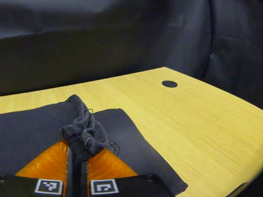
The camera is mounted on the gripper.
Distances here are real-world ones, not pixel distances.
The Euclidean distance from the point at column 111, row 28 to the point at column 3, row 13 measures 0.29 meters.
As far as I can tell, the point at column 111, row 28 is 0.38 meters from the camera.
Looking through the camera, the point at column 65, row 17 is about 0.29 meters away.
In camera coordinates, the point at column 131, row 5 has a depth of 0.38 meters.
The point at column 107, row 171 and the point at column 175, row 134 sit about 0.23 meters from each other.
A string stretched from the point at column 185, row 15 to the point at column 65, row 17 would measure 0.55 meters.
